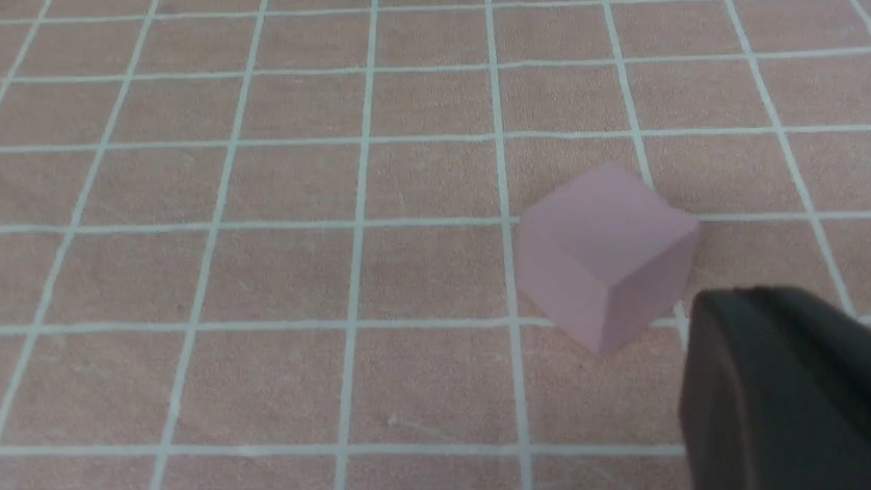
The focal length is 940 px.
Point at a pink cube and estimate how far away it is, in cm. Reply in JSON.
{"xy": [606, 241], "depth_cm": 24.5}
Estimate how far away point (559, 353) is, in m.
0.263
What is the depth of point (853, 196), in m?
0.299
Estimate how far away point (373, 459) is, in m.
0.245
